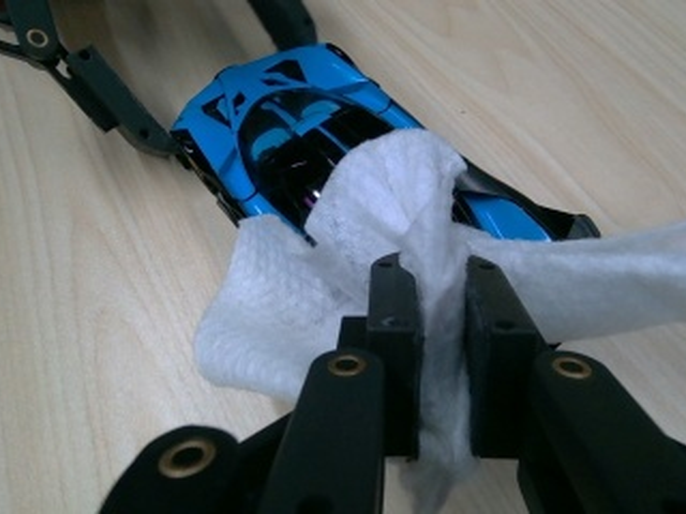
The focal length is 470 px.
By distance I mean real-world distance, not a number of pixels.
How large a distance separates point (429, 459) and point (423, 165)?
71 mm

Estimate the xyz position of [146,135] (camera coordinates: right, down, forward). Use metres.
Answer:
(-0.065, -0.041, 0.163)

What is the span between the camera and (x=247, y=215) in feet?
0.461

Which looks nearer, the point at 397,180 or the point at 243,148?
the point at 397,180

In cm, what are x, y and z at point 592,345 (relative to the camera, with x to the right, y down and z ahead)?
(7.0, 2.5, 12.4)

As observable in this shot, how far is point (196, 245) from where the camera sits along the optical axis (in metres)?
0.162

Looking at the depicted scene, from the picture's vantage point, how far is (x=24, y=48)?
14.3 cm

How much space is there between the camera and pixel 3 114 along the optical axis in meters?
0.200

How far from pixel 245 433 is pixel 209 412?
1.3 cm

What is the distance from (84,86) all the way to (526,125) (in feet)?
0.503

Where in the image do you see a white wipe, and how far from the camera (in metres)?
(382, 202), 0.120 metres

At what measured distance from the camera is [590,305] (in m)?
0.106

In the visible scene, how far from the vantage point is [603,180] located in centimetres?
16.0

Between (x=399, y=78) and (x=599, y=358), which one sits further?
(x=399, y=78)

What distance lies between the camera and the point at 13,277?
162 millimetres

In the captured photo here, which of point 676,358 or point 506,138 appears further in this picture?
point 506,138

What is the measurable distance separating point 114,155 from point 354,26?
11.6 cm

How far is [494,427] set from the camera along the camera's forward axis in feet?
0.239
